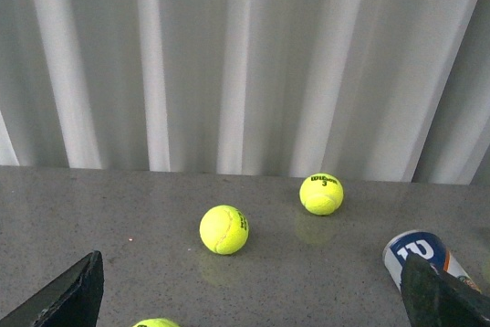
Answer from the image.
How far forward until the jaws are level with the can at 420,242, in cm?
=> 22.7
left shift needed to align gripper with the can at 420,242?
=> no
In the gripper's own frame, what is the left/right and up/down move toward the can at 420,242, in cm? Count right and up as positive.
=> (20.9, -17.0)
